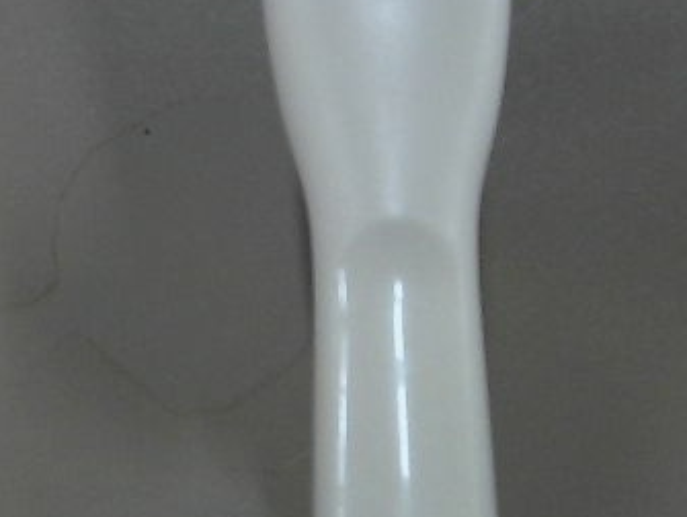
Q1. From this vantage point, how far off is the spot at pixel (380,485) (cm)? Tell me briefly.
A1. In camera coordinates, the spot at pixel (380,485) has a depth of 14.9 cm.

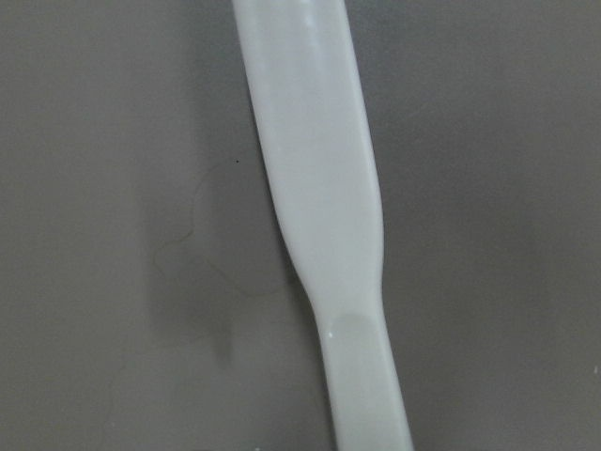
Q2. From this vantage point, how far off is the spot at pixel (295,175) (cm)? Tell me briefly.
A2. In camera coordinates, the spot at pixel (295,175) has a depth of 19.0 cm.

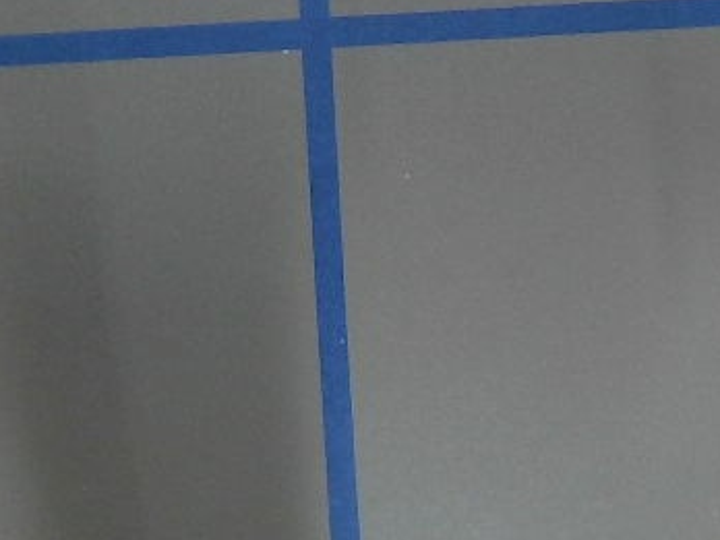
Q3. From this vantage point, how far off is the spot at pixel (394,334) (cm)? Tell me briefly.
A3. In camera coordinates, the spot at pixel (394,334) has a depth of 32.0 cm.

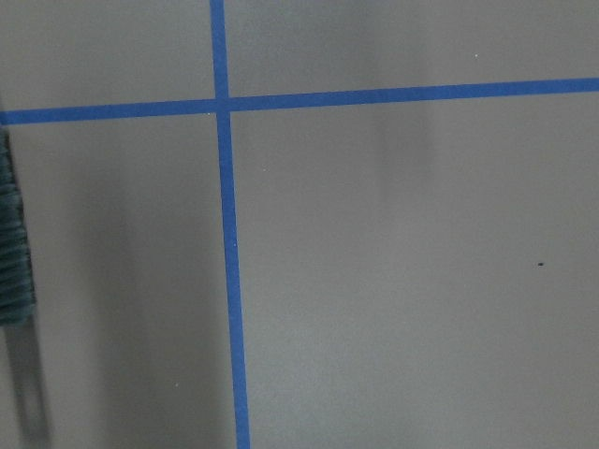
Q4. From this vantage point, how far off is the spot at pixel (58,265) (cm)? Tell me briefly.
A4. In camera coordinates, the spot at pixel (58,265) has a depth of 31.9 cm.

